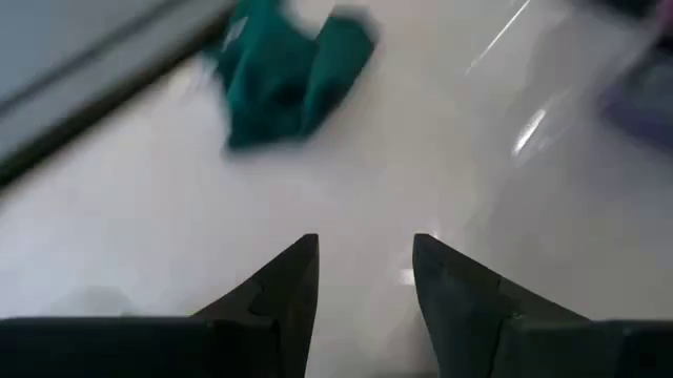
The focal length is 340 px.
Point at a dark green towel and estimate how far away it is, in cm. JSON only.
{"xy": [288, 72], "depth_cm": 36.0}
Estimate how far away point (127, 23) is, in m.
0.474
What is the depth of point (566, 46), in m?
0.455
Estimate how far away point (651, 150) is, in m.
0.390
